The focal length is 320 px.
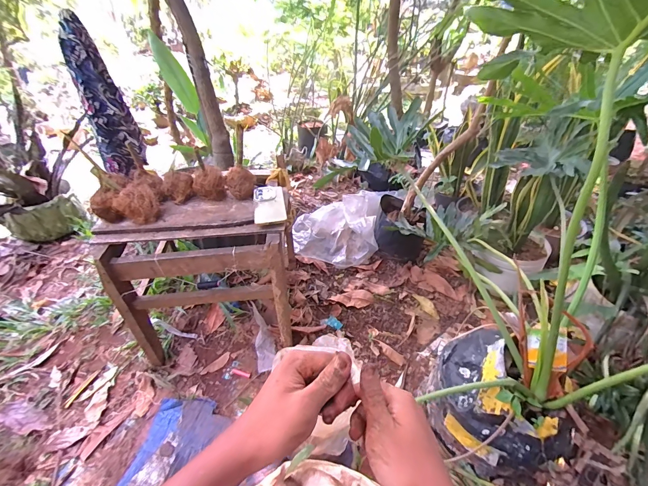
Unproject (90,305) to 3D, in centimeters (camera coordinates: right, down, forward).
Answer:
(-85.3, 22.7, 115.9)

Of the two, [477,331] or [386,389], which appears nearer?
[386,389]

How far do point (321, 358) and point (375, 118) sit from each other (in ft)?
2.412

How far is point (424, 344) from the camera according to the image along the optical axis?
100.4 centimetres

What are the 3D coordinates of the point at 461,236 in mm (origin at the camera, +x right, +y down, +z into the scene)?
(457, -20, 1055)

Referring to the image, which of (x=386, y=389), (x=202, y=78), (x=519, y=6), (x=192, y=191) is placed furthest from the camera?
(x=202, y=78)

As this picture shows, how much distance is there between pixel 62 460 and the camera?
789 mm

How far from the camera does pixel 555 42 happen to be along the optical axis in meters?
0.372

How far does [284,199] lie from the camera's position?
0.818 metres

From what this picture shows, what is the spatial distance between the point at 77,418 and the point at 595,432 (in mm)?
1368

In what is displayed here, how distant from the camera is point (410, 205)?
48.00 inches

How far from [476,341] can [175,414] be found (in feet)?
2.587

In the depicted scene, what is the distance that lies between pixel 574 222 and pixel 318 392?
391 mm

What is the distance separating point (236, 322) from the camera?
3.532 feet

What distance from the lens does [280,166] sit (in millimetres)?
969

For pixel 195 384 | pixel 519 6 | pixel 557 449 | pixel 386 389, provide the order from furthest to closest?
1. pixel 195 384
2. pixel 557 449
3. pixel 519 6
4. pixel 386 389

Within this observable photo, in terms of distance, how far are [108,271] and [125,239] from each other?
0.082 m

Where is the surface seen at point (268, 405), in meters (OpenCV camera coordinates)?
(-0.048, 0.140, 0.274)

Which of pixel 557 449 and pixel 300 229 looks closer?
pixel 557 449

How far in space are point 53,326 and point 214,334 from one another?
1.884 ft

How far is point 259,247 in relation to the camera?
2.456 feet

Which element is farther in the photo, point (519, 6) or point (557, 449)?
point (557, 449)

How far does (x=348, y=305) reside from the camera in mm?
1116
